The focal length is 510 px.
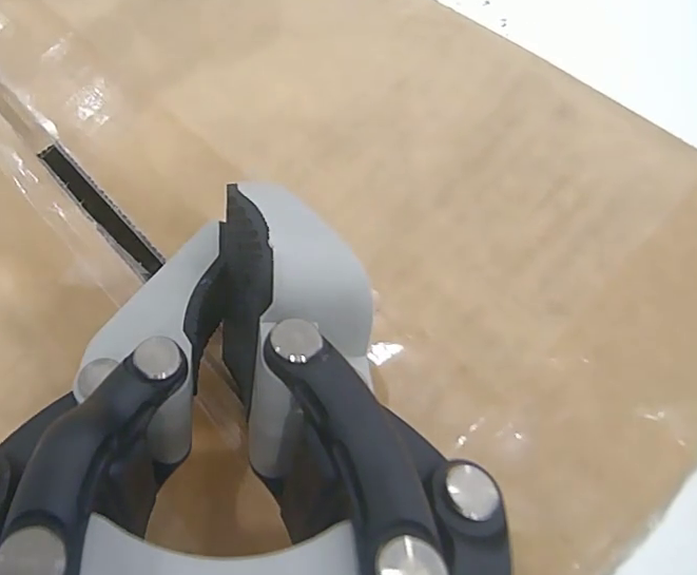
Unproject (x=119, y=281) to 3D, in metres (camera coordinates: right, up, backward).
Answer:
(-0.063, 0.000, -0.130)

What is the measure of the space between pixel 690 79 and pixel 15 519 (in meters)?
0.409

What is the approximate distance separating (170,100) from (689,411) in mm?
158

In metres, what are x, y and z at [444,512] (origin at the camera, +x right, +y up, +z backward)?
(0.012, -0.030, -0.075)

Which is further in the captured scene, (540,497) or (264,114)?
(264,114)

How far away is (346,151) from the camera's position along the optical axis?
14.6 centimetres

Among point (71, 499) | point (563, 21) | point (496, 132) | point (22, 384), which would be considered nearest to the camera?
point (71, 499)

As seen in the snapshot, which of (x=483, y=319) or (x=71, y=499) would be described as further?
(x=483, y=319)

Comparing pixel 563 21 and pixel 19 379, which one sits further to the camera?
pixel 563 21

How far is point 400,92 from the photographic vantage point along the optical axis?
0.151m

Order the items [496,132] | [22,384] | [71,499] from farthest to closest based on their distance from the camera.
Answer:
1. [496,132]
2. [22,384]
3. [71,499]

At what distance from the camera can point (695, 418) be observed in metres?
0.126

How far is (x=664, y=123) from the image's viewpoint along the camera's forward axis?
333 millimetres

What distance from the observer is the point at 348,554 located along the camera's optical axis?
0.221ft

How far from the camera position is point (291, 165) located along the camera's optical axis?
0.476 feet

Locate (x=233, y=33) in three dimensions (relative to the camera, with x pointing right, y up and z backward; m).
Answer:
(-0.039, 0.084, -0.159)

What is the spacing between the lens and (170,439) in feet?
0.278

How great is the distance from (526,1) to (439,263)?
0.310 metres

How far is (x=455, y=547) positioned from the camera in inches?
2.83

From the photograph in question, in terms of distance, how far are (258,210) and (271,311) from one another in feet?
0.073

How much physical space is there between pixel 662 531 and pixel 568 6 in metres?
0.313

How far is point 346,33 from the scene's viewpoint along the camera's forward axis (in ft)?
0.516

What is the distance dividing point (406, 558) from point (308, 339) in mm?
36
